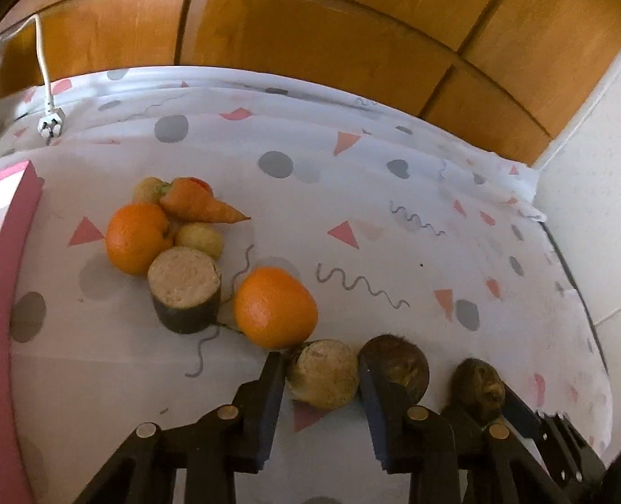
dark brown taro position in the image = (x=398, y=367)
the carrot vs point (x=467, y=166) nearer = carrot
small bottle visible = no
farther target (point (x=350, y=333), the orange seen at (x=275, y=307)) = point (x=350, y=333)
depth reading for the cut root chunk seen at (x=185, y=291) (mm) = 110
